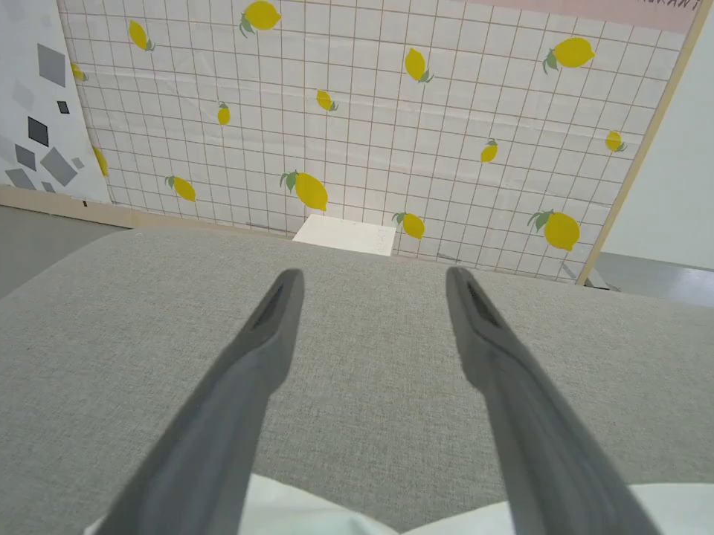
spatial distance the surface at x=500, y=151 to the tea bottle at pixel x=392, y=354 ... tea bottle not visible
lemon-patterned panel (x, y) ... x=369, y=111
